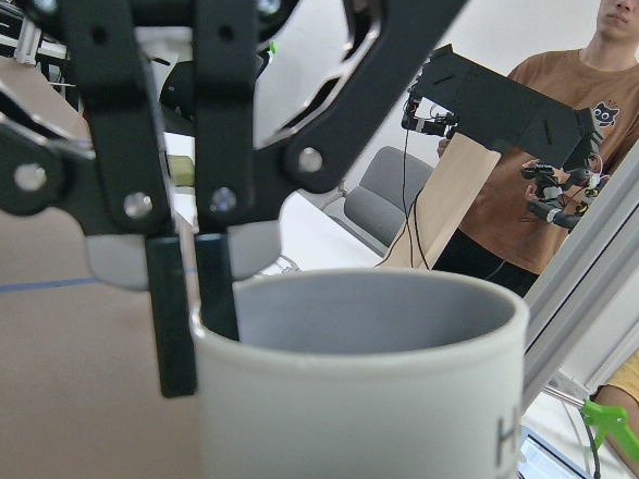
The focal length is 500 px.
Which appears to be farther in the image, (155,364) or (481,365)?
(155,364)

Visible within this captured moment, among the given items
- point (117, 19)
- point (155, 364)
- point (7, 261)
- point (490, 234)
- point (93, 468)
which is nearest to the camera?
point (117, 19)

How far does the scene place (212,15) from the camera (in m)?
0.092

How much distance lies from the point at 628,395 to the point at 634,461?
164 mm

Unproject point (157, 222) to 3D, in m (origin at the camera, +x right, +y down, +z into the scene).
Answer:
(-0.033, -0.003, 0.104)

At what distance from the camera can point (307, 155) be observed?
0.109m

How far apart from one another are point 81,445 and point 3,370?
10.0 centimetres

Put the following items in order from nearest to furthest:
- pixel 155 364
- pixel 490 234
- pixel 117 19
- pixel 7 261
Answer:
pixel 117 19
pixel 155 364
pixel 7 261
pixel 490 234

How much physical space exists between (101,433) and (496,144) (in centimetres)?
99.0

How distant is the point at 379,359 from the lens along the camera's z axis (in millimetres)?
92

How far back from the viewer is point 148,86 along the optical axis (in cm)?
9.7

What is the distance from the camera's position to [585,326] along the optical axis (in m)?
0.454

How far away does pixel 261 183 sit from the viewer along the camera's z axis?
110 mm

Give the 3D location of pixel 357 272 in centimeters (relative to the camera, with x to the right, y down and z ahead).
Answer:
(1.2, 1.0, 15.2)

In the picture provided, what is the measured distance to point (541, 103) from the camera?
105.5 centimetres

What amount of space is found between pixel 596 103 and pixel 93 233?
64.47 inches

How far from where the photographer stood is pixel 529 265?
4.882 feet

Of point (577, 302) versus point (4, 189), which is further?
point (577, 302)

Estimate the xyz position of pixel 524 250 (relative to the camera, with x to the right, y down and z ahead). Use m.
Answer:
(0.603, 0.034, 1.481)

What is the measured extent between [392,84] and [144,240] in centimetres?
6.2

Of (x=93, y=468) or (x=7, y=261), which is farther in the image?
(x=7, y=261)

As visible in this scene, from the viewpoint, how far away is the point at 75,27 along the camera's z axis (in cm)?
8.9

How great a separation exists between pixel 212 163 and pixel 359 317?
2.91 inches
